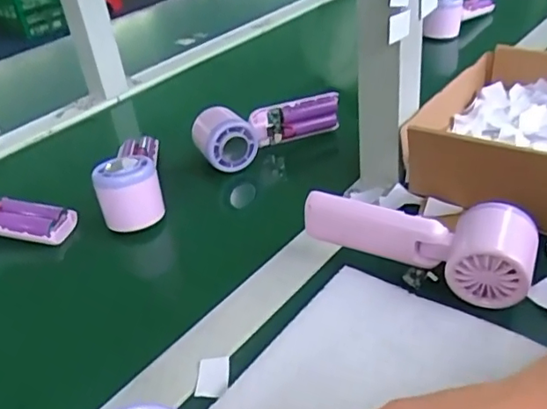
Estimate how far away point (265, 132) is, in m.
0.60
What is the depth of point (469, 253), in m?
0.40
